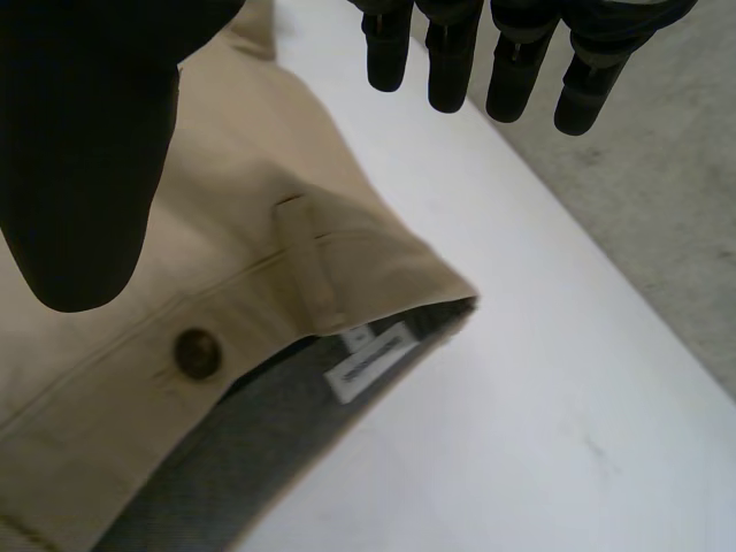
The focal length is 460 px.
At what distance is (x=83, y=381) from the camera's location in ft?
0.480

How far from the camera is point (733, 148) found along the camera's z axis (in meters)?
0.531

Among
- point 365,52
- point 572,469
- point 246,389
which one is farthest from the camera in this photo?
point 365,52

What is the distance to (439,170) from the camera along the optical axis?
44.6cm

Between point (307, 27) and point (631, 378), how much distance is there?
47.7 centimetres

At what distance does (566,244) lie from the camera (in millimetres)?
552

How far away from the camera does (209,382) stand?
16.9 centimetres

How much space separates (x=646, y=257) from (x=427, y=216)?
1.339 ft

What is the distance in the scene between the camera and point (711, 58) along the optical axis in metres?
0.524

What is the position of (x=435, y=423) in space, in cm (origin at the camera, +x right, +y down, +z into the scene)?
(3.8, 8.1, 24.1)

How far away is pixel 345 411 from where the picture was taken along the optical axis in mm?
212

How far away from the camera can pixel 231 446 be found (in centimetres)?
17.2

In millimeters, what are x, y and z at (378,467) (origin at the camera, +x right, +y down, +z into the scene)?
(7, 89, 205)

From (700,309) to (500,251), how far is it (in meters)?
0.363

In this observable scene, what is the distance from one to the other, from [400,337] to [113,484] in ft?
0.516

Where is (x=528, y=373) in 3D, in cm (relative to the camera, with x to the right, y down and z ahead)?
(11.7, 7.2, 32.2)

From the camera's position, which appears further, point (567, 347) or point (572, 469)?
point (567, 347)

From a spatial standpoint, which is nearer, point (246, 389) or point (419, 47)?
point (246, 389)

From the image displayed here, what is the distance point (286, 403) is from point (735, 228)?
61.0 cm

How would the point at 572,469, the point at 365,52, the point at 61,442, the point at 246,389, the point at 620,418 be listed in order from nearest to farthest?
1. the point at 61,442
2. the point at 246,389
3. the point at 572,469
4. the point at 620,418
5. the point at 365,52

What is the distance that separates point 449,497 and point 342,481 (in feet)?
0.199

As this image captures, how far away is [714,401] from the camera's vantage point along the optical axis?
1.766 feet

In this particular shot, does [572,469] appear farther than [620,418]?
No
